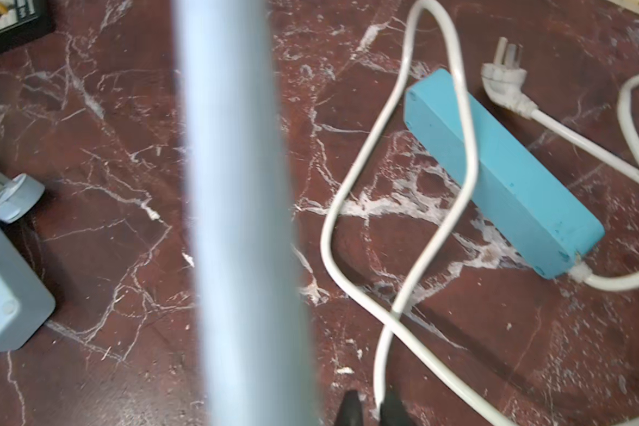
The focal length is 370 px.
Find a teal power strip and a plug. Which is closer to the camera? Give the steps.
Teal power strip: pixel (524, 200), depth: about 23.5 cm
Plug: pixel (502, 73), depth: about 29.4 cm
Depths: 23.5 < 29.4
Answer: teal power strip
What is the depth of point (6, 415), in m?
0.250
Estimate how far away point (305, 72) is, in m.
0.342
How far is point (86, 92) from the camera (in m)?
0.347
